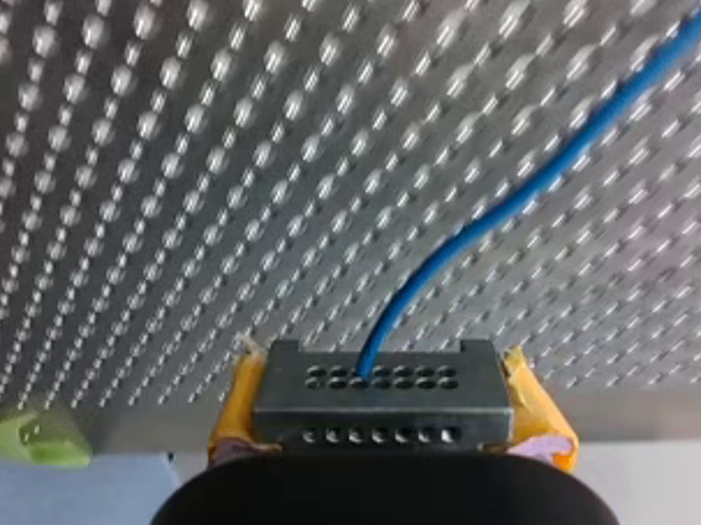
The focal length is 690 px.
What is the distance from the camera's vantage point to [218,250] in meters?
0.320

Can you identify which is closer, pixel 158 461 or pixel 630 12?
pixel 630 12

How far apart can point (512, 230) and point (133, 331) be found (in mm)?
210

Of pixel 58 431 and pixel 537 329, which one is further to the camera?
pixel 58 431

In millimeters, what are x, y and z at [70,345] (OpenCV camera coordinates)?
(-156, 47, 393)

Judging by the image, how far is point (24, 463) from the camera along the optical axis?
1.601 ft

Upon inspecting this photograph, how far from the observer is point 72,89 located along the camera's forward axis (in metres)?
0.264

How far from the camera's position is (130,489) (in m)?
0.552

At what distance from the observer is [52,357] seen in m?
0.406

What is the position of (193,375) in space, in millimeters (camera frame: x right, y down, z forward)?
(-91, 66, 403)

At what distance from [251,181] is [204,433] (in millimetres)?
227

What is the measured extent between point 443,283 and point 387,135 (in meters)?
0.086

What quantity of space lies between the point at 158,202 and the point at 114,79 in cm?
6.1

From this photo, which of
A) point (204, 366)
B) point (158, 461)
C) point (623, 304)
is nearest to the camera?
point (623, 304)

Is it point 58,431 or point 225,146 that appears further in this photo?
point 58,431

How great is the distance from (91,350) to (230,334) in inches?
3.43

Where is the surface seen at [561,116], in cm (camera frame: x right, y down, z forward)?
(7.5, -5.2, 24.7)

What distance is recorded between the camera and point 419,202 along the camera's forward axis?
28.4 cm

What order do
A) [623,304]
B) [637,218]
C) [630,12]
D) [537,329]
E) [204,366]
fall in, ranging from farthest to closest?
[204,366] > [537,329] > [623,304] > [637,218] > [630,12]

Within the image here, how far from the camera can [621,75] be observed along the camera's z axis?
0.232m

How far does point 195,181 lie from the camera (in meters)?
0.290

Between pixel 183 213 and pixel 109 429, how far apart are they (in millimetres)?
224

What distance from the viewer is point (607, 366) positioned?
1.147 feet
